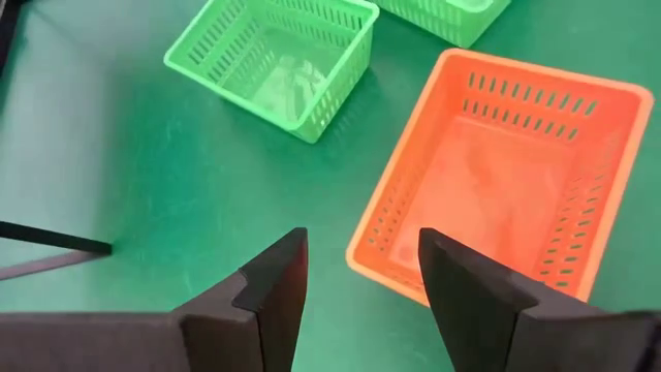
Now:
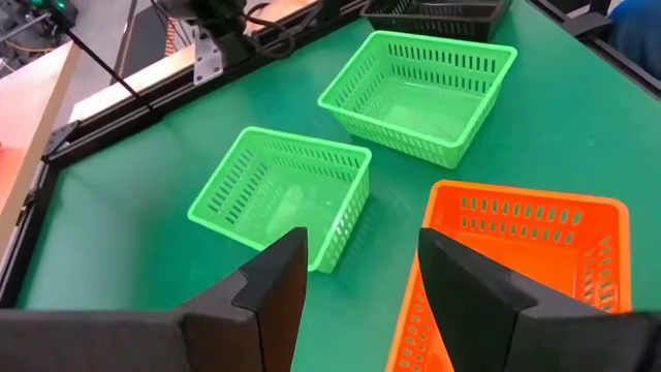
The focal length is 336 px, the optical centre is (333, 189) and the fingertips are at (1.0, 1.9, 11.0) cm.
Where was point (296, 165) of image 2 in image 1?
[292, 25]
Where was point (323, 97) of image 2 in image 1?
out of view
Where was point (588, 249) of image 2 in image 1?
[588, 149]
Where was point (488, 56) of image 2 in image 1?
out of view
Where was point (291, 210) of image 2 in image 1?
[282, 75]
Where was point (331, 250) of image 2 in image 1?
[317, 115]
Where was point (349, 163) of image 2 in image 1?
[352, 25]
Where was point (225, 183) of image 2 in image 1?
[209, 32]
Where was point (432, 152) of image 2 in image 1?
[448, 23]
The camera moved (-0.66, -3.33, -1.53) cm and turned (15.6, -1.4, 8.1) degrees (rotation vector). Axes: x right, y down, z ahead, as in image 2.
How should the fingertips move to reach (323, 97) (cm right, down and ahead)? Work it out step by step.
Same point in image 1: out of view, so can't triangulate
Depth ~ 33.6 cm
Right of the camera = (x - centre x) * depth / focal length = (323 - 333) * 33.6 / 336 = -1.0 cm
Down from the camera = (y - centre y) * depth / focal length = (97 - 189) * 33.6 / 336 = -9.2 cm
Offset = (right, down, depth) - fingertips = (-1.0, -9.2, 33.6) - (1.0, 1.9, 11.0) = (-2.0, -11.1, 22.6) cm
Between the fingers? no
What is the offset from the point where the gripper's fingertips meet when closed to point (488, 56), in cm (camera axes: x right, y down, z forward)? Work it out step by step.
Same point in image 1: out of view, so can't triangulate
Depth ~ 30.0 cm
Right of the camera ~ 14.0 cm
Down from the camera ~ -12.0 cm
Offset = (right, down, depth) - fingertips = (14.0, -12.0, 30.0) - (1.0, 1.9, 11.0) = (13.0, -13.9, 19.0) cm
Between the fingers? no
